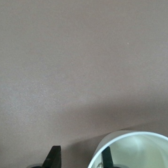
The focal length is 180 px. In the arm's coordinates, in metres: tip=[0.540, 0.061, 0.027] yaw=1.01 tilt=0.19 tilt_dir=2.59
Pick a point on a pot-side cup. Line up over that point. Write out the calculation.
Pot-side cup: pixel (142, 167)
Going straight down, the gripper lands at: (82, 153)
Offset right in the picture ≈ 0.063 m
Offset up in the picture ≈ -0.014 m
Picture right, in the arm's axes = (cos(yaw), sin(yaw)) = (cos(1.01), sin(1.01)) = (0.532, 0.847)
Picture up, in the arm's axes = (-sin(yaw), cos(yaw)) = (-0.847, 0.532)
Move = offset right × picture right + offset up × picture up = 0.063 × (0.532, 0.847) + (-0.014) × (-0.847, 0.532) = (0.045, 0.046) m
New position = tip + move = (0.540, 0.061) + (0.045, 0.046) = (0.585, 0.107) m
Distance to move = √(0.045² + 0.046²) = 0.064 m
Lined up already (within 0.02 m)? 0.064 ≥ 0.02, so no
